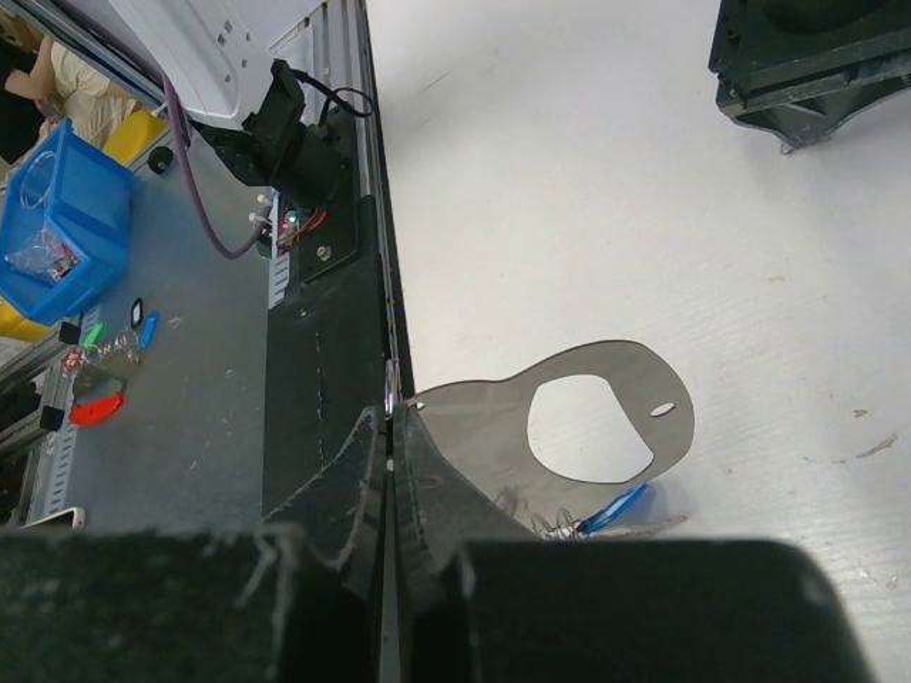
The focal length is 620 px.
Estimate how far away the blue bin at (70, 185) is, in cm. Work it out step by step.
True span ≈ 24.0 cm
Opposite edges: (2, 297), (120, 165)
Apparent span = √((120 - 2)² + (297 - 165)²) = 177 px
Distance = focal length × true span / apparent span = 620 × 24.0 / 177 = 84.1 cm
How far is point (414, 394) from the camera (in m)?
0.430
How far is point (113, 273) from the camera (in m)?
0.800
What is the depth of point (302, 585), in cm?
3.8
